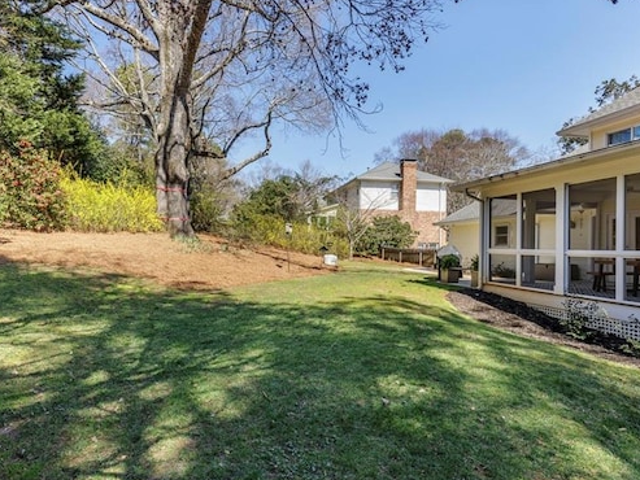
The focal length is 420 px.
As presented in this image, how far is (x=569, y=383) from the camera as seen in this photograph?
14.2 feet

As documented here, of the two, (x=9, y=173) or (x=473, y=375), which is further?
(x=9, y=173)

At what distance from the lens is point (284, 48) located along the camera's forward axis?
6.66m

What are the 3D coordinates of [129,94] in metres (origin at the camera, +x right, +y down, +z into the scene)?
(-7.77, -5.93, 16.88)

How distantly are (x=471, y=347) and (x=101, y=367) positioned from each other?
414cm

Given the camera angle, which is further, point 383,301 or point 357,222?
point 357,222

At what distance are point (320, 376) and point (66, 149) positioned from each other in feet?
47.8

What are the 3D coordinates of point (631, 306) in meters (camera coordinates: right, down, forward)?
(5.02, 1.09, 7.18)

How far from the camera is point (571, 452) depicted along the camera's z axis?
303cm

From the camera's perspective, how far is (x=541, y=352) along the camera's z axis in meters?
5.50

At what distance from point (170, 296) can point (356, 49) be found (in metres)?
4.96

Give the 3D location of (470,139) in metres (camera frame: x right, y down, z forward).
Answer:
(14.55, -9.77, 42.55)

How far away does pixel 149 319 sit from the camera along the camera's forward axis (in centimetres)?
570

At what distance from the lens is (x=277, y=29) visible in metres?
6.62

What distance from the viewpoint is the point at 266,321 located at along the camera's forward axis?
5.98m

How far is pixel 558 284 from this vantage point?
28.2 ft

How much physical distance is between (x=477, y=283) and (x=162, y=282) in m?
8.25

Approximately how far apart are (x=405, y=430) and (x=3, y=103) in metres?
11.9

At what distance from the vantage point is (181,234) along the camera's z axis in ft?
39.4

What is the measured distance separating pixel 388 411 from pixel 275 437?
0.96 meters

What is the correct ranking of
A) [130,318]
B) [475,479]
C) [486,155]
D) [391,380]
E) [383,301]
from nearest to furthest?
[475,479] → [391,380] → [130,318] → [383,301] → [486,155]

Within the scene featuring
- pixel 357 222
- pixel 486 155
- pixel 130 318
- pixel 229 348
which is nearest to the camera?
pixel 229 348

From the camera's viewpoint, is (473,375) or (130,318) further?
(130,318)
